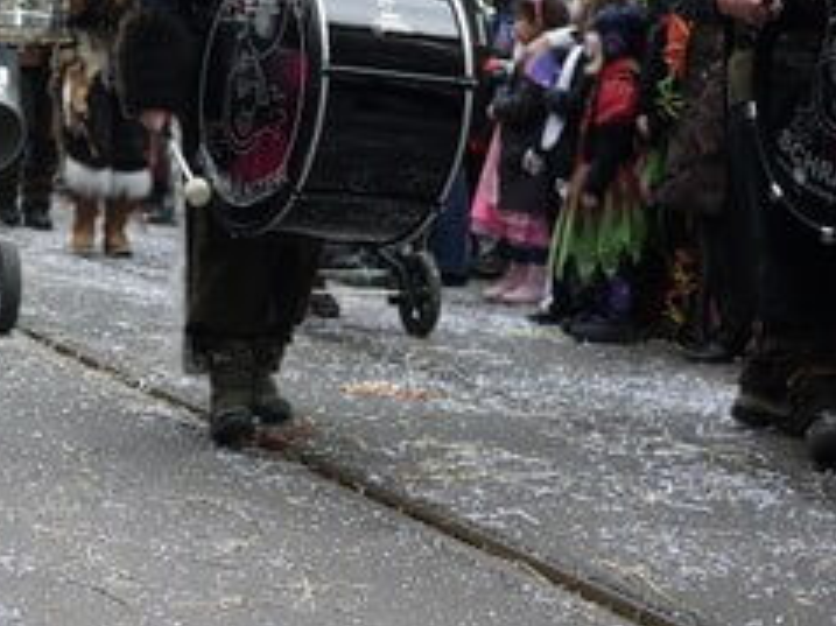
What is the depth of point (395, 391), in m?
8.234
